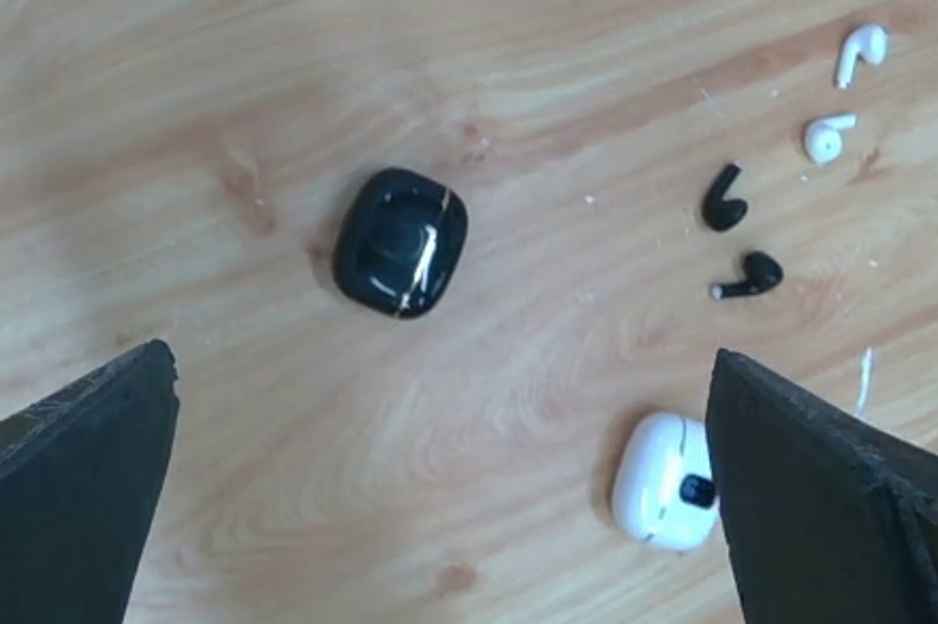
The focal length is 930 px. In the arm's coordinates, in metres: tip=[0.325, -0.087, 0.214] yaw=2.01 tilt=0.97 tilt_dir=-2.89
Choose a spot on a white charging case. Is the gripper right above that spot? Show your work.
White charging case: at (665, 494)
Going straight down, the gripper lands at: (287, 327)
Offset right in the picture ≈ 0.149 m
Offset up in the picture ≈ -0.064 m
Picture right, in the arm's axes = (cos(yaw), sin(yaw)) = (cos(2.01), sin(2.01)) = (-0.425, 0.905)
Picture up, in the arm's axes = (-sin(yaw), cos(yaw)) = (-0.905, -0.425)
Move = offset right × picture right + offset up × picture up = 0.149 × (-0.425, 0.905) + (-0.064) × (-0.905, -0.425) = (-0.005, 0.162) m
New position = tip + move = (0.325, -0.087) + (-0.005, 0.162) = (0.320, 0.075) m
Distance to move = √((-0.005)² + 0.162²) = 0.162 m
Lined up (within 0.02 m)? 0.162 ≥ 0.02, so no
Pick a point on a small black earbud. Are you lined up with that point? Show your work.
Small black earbud: at (759, 281)
Going straight down, the gripper lands at: (287, 327)
Offset right in the picture ≈ 0.202 m
Offset up in the picture ≈ 0.022 m
Picture right, in the arm's axes = (cos(yaw), sin(yaw)) = (cos(2.01), sin(2.01)) = (-0.425, 0.905)
Picture up, in the arm's axes = (-sin(yaw), cos(yaw)) = (-0.905, -0.425)
Move = offset right × picture right + offset up × picture up = 0.202 × (-0.425, 0.905) + 0.022 × (-0.905, -0.425) = (-0.106, 0.173) m
New position = tip + move = (0.325, -0.087) + (-0.106, 0.173) = (0.219, 0.086) m
Distance to move = √((-0.106)² + 0.173²) = 0.203 m
Lined up (within 0.02 m)? 0.203 ≥ 0.02, so no
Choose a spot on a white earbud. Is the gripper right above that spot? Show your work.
White earbud: at (866, 43)
Going straight down, the gripper lands at: (287, 327)
Offset right in the picture ≈ 0.257 m
Offset up in the picture ≈ 0.131 m
Picture right, in the arm's axes = (cos(yaw), sin(yaw)) = (cos(2.01), sin(2.01)) = (-0.425, 0.905)
Picture up, in the arm's axes = (-sin(yaw), cos(yaw)) = (-0.905, -0.425)
Move = offset right × picture right + offset up × picture up = 0.257 × (-0.425, 0.905) + 0.131 × (-0.905, -0.425) = (-0.228, 0.177) m
New position = tip + move = (0.325, -0.087) + (-0.228, 0.177) = (0.097, 0.090) m
Distance to move = √((-0.228)² + 0.177²) = 0.289 m
Lined up (within 0.02 m)? 0.289 ≥ 0.02, so no
